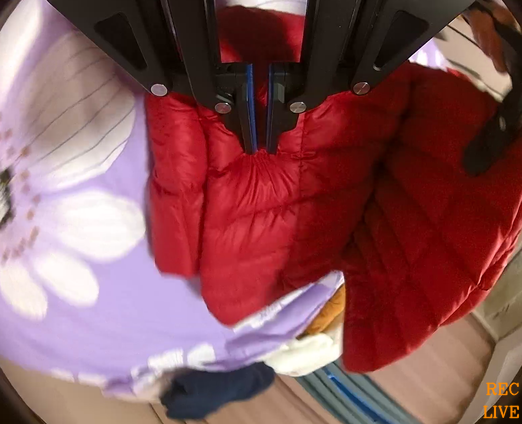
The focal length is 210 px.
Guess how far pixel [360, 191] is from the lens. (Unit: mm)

157mm

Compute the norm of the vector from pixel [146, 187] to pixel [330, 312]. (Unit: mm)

576mm

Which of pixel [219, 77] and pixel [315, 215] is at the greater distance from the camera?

Pixel [315, 215]

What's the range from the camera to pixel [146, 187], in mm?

123mm

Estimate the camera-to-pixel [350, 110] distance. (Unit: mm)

118mm

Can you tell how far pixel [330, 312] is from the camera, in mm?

524mm

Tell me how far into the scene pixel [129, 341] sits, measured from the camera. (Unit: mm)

202mm

